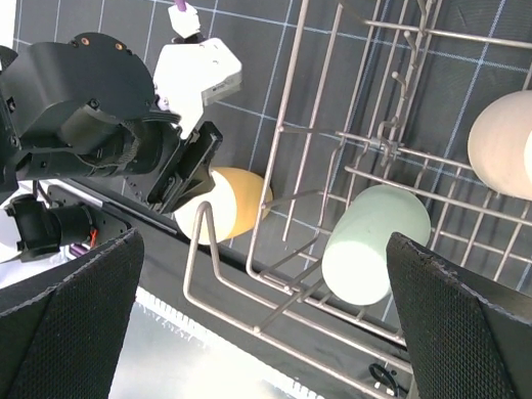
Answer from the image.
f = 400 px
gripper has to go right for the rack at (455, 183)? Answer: yes
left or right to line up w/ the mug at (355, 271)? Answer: right
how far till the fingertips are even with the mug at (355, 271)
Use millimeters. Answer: roughly 60 millimeters
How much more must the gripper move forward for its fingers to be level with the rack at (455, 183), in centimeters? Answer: roughly 17.6 centimeters
